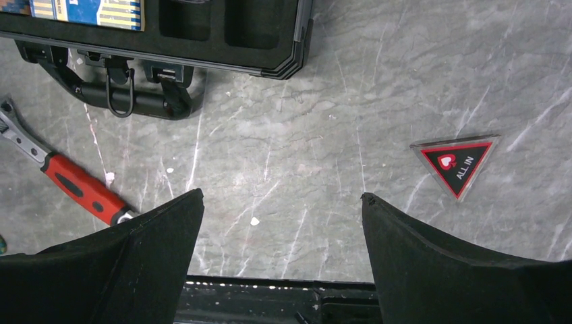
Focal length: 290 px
**How far in front of the end effector tip, along its axis, is the red-handled adjustable wrench near (82, 187)?**
10.4 cm.

**Left of the end effector or right of it, where's the red-handled adjustable wrench near (82, 187)?**
Left.

